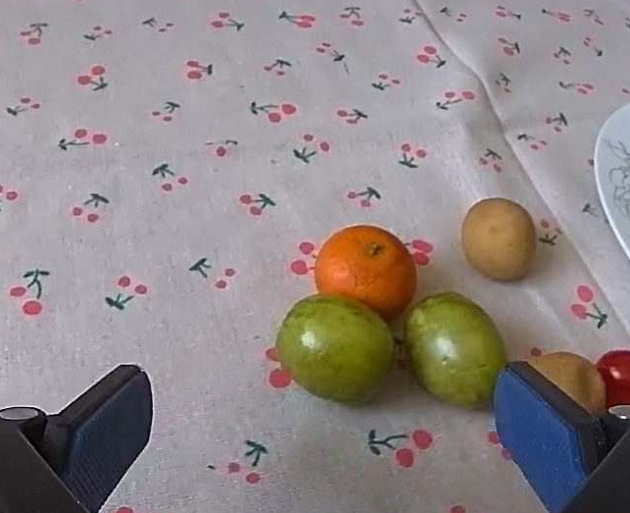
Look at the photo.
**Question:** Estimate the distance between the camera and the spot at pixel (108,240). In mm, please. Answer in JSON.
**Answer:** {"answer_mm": 236}

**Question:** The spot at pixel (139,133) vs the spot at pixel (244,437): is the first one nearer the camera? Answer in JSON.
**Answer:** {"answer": false}

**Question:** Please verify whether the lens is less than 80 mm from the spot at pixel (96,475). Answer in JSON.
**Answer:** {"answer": false}

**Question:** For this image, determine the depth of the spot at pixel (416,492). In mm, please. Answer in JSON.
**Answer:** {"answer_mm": 193}

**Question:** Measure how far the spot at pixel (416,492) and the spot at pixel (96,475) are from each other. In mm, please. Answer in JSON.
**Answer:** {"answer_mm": 108}

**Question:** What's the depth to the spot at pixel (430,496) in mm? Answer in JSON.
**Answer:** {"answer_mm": 193}

